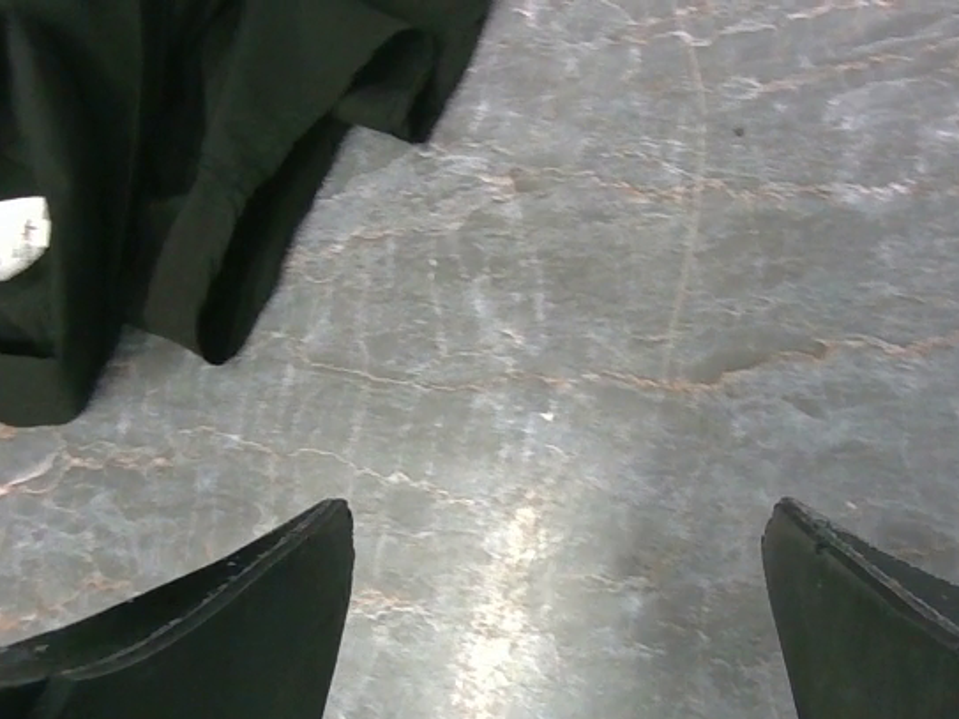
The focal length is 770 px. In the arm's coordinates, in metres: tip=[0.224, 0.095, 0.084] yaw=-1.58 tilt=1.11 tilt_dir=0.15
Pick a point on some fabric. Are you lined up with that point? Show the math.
Fabric: pixel (159, 113)
Where the gripper would land, going straight down: (644, 533)
Error right in the picture ≈ -0.180 m
Error up in the picture ≈ 0.161 m
Picture right, in the arm's axes = (cos(yaw), sin(yaw)) = (cos(-1.58), sin(-1.58)) = (-0.009, -1.000)
Picture up, in the arm's axes = (-sin(yaw), cos(yaw)) = (1.000, -0.009)
Move = error right · picture right + error up · picture up = -0.180 · (-0.009, -1.000) + 0.161 · (1.000, -0.009) = (0.163, 0.179) m
Target = tip + move = (0.224, 0.095) + (0.163, 0.179) = (0.387, 0.274) m
Length of the move = √(0.163² + 0.179²) = 0.242 m
Lined up (within 0.02 m)? 0.242 ≥ 0.02, so no
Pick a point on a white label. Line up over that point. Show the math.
White label: pixel (9, 219)
Where the gripper would land, going straight down: (644, 533)
Error right in the picture ≈ -0.242 m
Error up in the picture ≈ 0.125 m
Picture right, in the arm's axes = (cos(yaw), sin(yaw)) = (cos(-1.58), sin(-1.58)) = (-0.009, -1.000)
Picture up, in the arm's axes = (-sin(yaw), cos(yaw)) = (1.000, -0.009)
Move = error right · picture right + error up · picture up = -0.242 · (-0.009, -1.000) + 0.125 · (1.000, -0.009) = (0.127, 0.241) m
Target = tip + move = (0.224, 0.095) + (0.127, 0.241) = (0.351, 0.336) m
Length of the move = √(0.127² + 0.241²) = 0.272 m
Lined up before moving (within 0.02 m)? 0.272 ≥ 0.02, so no
